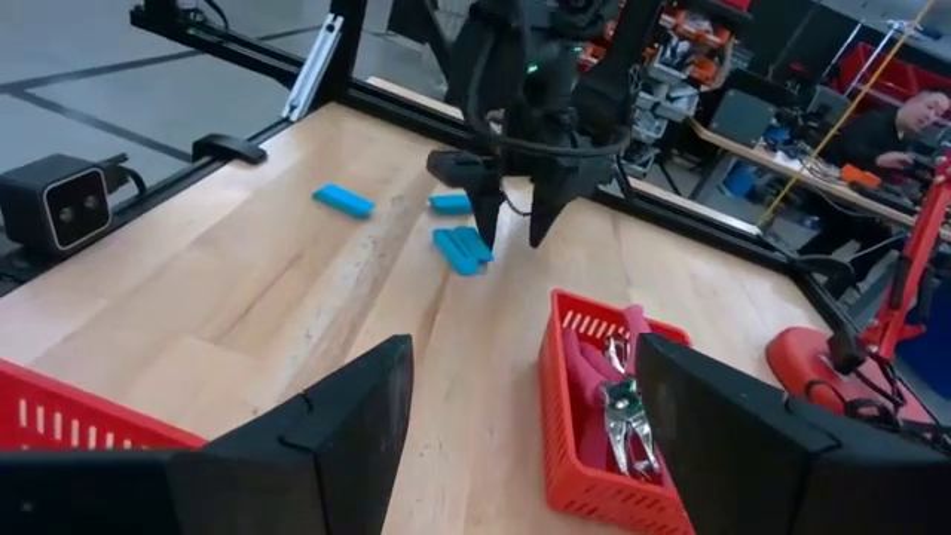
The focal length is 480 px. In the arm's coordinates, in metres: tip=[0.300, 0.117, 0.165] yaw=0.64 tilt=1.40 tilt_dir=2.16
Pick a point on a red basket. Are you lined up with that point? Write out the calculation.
Red basket: pixel (589, 492)
Going straight down, the gripper lands: below the image
Offset right in the image ≈ 0.089 m
Offset up in the image ≈ 0.067 m
Image right, in the arm's axes = (cos(yaw), sin(yaw)) = (cos(0.64), sin(0.64)) = (0.802, 0.597)
Image up, in the arm's axes = (-sin(yaw), cos(yaw)) = (-0.597, 0.802)
Move = offset right × image right + offset up × image up = 0.089 × (0.802, 0.597) + 0.067 × (-0.597, 0.802) = (0.031, 0.107) m
New position = tip + move = (0.300, 0.117) + (0.031, 0.107) = (0.331, 0.224) m
Distance to move = √(0.031² + 0.107²) = 0.111 m
Lined up (within 0.02 m)? 0.111 ≥ 0.02, so no
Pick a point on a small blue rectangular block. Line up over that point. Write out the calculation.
Small blue rectangular block: pixel (467, 237)
Going straight down, the gripper lands: below the image
Offset right in the image ≈ 0.021 m
Offset up in the image ≈ 0.331 m
Image right, in the arm's axes = (cos(yaw), sin(yaw)) = (cos(0.64), sin(0.64)) = (0.802, 0.597)
Image up, in the arm's axes = (-sin(yaw), cos(yaw)) = (-0.597, 0.802)
Move = offset right × image right + offset up × image up = 0.021 × (0.802, 0.597) + 0.331 × (-0.597, 0.802) = (-0.181, 0.278) m
New position = tip + move = (0.300, 0.117) + (-0.181, 0.278) = (0.119, 0.395) m
Distance to move = √((-0.181)² + 0.278²) = 0.332 m
Already lined up (within 0.02 m)? 0.332 ≥ 0.02, so no
